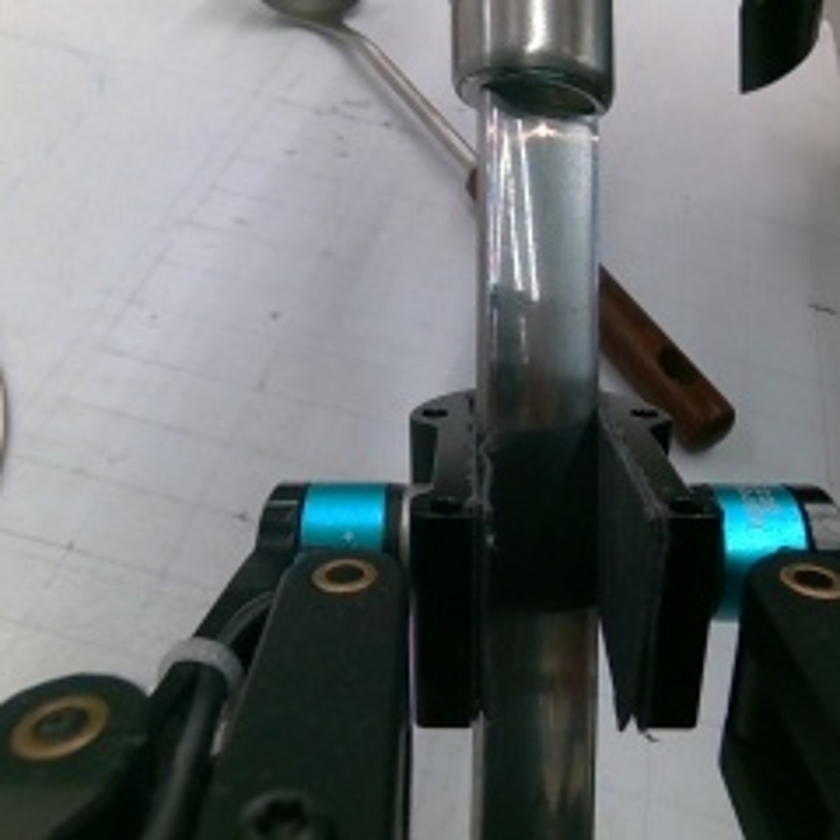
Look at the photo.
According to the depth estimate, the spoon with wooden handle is 221mm from the camera.
